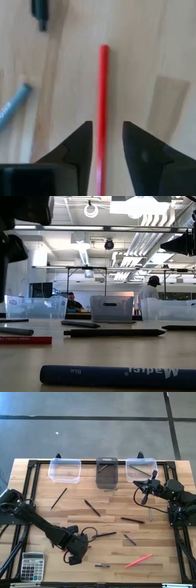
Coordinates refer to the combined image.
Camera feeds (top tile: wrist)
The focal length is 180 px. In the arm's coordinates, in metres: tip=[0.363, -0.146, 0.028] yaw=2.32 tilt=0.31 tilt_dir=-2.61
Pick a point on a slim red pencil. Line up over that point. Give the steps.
Slim red pencil: pixel (102, 104)
Where the gripper would land: (103, 120)
Gap right in the picture ≈ -0.001 m
Gap up in the picture ≈ 0.014 m
Picture right, in the arm's axes = (cos(yaw), sin(yaw)) = (cos(2.32), sin(2.32)) = (-0.681, 0.732)
Picture up, in the arm's axes = (-sin(yaw), cos(yaw)) = (-0.732, -0.681)
Move = gap right × picture right + gap up × picture up = -0.001 × (-0.681, 0.732) + 0.014 × (-0.732, -0.681) = (-0.010, -0.010) m
Goal = tip + move = (0.363, -0.146) + (-0.010, -0.010) = (0.353, -0.156) m
Length of the move = √((-0.010)² + (-0.010)²) = 0.014 m
Already lined up (within 0.02 m)? 0.014 < 0.02, so yes
